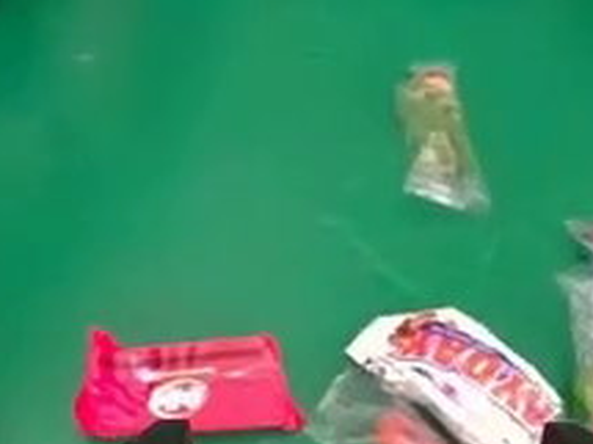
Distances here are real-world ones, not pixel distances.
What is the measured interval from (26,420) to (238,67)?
0.180 meters

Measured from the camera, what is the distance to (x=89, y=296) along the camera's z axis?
1.082 feet

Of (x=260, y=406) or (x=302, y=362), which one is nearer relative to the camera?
(x=260, y=406)

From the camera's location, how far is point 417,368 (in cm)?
30.9

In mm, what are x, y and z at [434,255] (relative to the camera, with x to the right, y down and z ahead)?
(55, 14, 362)

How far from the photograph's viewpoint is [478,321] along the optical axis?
13.72 inches

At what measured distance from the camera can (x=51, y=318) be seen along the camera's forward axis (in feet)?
1.058

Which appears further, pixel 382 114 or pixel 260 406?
pixel 382 114

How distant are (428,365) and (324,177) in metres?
0.101

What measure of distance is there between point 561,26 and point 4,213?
0.272 meters

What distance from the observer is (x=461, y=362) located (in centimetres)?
30.8

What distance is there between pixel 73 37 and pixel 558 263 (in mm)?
227

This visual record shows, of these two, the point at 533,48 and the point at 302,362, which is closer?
the point at 302,362

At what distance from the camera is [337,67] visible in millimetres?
406

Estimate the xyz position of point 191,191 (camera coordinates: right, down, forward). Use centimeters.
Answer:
(-4.2, -1.1, 36.0)

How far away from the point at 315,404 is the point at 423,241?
85 mm

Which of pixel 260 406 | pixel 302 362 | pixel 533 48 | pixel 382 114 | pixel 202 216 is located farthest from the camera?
pixel 533 48

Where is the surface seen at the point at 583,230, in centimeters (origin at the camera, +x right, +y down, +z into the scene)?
(11.7, 0.4, 37.3)

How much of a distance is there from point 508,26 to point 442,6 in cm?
3.2

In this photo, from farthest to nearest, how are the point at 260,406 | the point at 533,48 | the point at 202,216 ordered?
the point at 533,48
the point at 202,216
the point at 260,406

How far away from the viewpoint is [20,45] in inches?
15.23

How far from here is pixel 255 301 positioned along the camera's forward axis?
338mm

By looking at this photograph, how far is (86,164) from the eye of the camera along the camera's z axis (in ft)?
1.182
